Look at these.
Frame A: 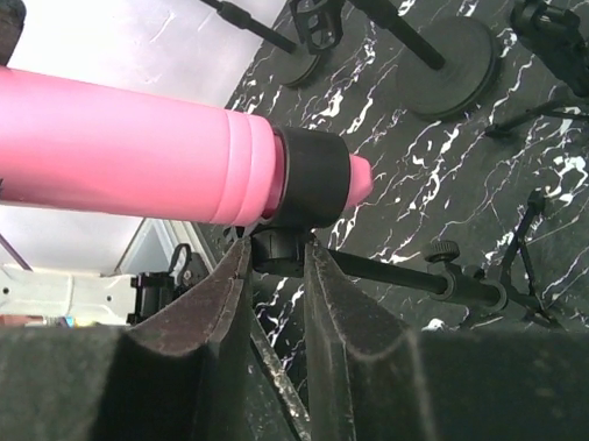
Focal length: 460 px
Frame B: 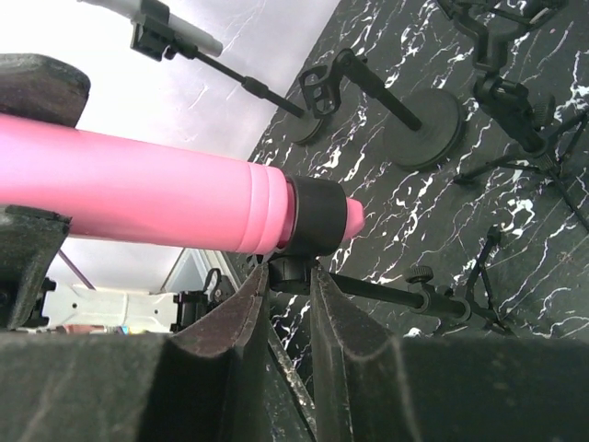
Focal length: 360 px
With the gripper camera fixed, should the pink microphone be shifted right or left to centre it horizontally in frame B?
right

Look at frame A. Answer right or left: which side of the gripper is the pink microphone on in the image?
left

